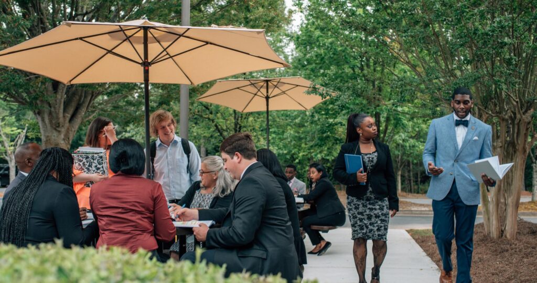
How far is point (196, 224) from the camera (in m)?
4.70
